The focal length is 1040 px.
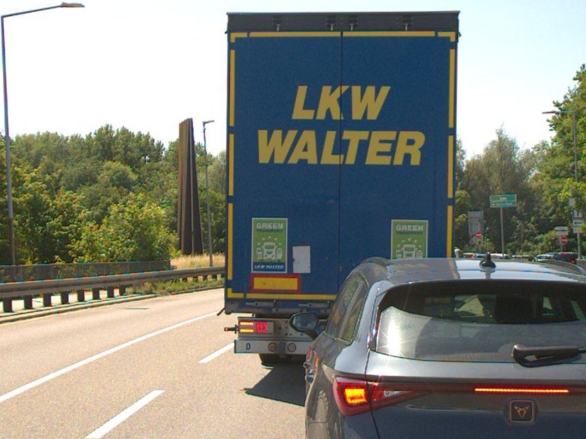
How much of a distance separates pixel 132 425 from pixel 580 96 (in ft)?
179

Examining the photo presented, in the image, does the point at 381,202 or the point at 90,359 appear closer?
the point at 381,202

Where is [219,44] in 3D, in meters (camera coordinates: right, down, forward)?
(-0.81, -1.84, 11.55)

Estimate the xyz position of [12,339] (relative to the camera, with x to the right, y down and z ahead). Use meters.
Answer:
(-4.88, 1.98, 18.10)

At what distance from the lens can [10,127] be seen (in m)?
32.7

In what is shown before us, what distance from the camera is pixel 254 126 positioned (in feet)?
38.4

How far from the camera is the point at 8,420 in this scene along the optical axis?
9165 millimetres

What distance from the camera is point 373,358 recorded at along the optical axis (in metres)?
4.39

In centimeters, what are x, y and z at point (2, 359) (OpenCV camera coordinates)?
(-404, 186, 1449)

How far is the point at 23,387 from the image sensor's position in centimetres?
1146

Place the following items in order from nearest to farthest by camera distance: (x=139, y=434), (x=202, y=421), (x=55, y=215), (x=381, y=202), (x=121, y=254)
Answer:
(x=139, y=434), (x=202, y=421), (x=381, y=202), (x=121, y=254), (x=55, y=215)

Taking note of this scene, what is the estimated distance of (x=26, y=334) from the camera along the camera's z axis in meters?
18.9

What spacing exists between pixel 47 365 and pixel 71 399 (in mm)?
3446

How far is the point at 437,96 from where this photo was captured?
37.6ft

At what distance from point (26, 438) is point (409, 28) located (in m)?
5.95

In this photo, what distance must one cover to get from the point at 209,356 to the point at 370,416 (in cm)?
1103

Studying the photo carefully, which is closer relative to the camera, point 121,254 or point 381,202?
point 381,202

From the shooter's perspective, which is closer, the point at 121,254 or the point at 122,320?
the point at 122,320

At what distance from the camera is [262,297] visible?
456 inches

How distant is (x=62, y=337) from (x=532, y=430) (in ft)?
49.2

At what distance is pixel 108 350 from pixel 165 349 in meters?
0.85

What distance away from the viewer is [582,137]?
184 feet

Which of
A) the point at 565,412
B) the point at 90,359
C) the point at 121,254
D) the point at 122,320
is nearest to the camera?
the point at 565,412
